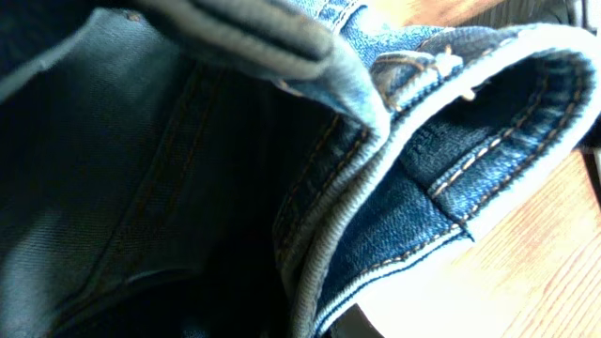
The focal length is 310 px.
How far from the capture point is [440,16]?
26.2 centimetres

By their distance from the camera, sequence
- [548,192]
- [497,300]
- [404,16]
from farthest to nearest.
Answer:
[548,192]
[497,300]
[404,16]

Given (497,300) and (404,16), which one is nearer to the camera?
(404,16)

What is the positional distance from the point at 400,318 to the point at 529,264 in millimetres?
153

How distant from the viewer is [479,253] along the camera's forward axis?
26.7 centimetres

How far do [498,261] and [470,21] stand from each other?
0.220 m

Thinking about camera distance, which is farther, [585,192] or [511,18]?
[585,192]

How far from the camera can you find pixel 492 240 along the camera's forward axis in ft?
0.896

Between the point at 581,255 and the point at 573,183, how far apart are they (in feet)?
0.250

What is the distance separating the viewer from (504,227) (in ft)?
0.918

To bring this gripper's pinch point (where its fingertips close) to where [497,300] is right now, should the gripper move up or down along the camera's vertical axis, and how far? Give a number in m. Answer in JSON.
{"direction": "down", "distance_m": 0.084}

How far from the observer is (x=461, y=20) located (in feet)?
0.886

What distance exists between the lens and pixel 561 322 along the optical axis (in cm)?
30.1

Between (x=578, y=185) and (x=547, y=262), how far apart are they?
3.67 inches

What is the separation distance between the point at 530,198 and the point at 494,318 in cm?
11.9

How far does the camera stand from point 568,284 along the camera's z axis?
0.308 metres

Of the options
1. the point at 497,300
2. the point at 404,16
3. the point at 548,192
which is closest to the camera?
the point at 404,16

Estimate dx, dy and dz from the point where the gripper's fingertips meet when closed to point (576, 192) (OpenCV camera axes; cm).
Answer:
(29.0, -1.0, 22.3)

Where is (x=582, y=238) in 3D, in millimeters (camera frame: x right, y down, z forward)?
(296, 72, 319)

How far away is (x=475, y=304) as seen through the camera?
10.36 inches

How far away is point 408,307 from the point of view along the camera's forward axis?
0.782 feet

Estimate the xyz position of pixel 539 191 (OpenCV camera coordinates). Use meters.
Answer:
(0.235, 0.021, 0.299)

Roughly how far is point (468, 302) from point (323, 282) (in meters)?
0.246

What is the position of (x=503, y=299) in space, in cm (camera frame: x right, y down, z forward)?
(18.4, 11.8, 27.5)

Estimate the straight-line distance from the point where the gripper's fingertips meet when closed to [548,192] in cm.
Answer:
32.5
